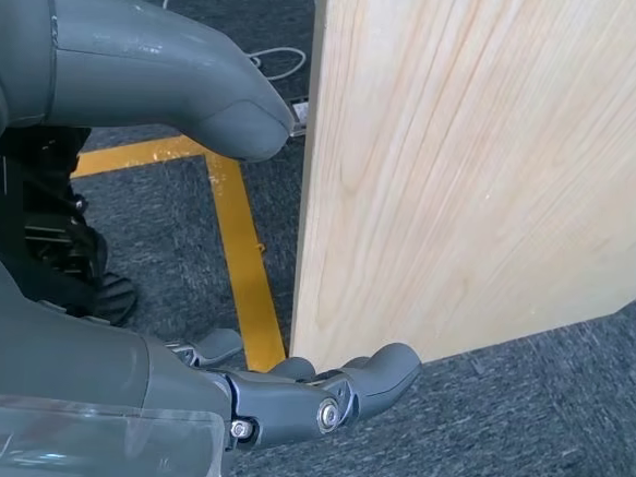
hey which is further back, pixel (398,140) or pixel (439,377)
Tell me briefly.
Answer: Looks like pixel (439,377).
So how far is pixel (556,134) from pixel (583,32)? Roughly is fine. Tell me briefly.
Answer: About 8 centimeters, straight-line.
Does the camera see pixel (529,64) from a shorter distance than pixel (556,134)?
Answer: yes
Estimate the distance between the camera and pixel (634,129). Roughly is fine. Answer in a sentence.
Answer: Its depth is about 35 centimeters.
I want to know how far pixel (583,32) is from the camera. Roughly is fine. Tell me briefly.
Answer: 25 centimeters.
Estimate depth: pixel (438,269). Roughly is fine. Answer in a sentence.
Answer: The camera is 46 centimeters from pixel (438,269).
